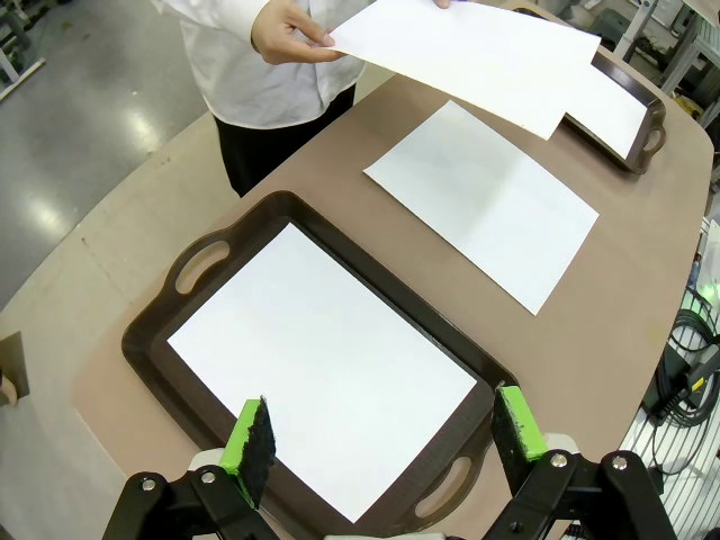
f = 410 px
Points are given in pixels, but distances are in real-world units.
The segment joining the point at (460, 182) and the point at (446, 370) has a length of 10.2 inches.
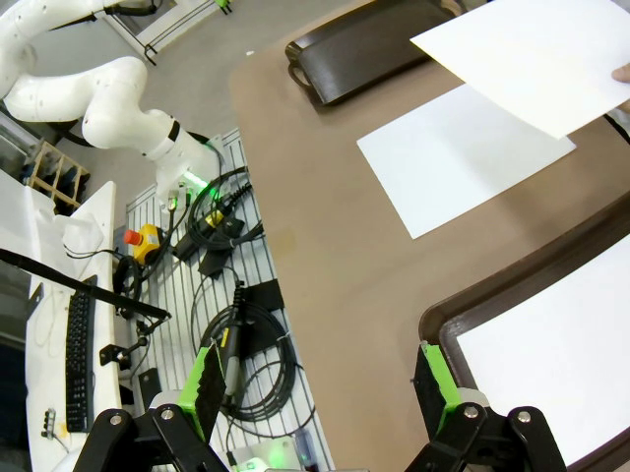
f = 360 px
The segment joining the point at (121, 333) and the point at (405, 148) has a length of 32.5 inches.
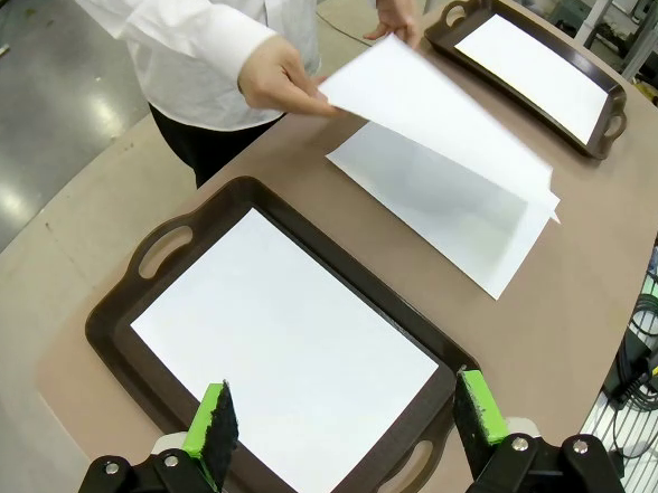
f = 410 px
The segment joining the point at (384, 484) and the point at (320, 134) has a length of 18.1 inches.
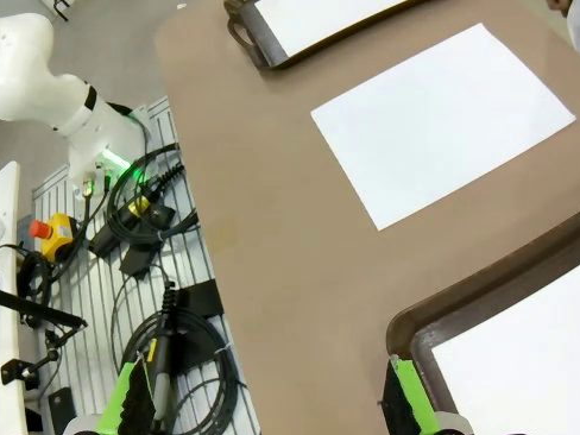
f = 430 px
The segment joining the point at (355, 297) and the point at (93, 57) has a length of 120.7 inches.
